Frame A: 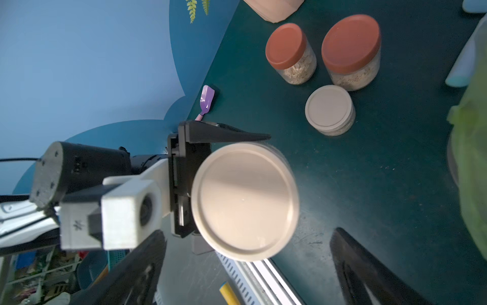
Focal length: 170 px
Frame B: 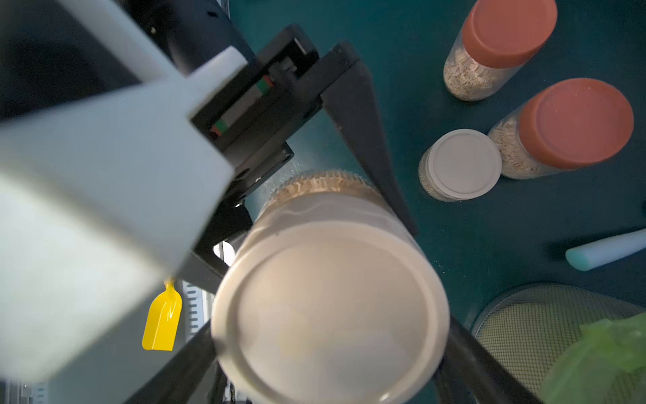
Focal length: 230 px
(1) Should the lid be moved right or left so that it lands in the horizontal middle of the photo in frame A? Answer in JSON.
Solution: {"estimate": "left"}
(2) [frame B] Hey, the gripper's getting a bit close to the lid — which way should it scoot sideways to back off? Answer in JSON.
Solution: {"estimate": "left"}
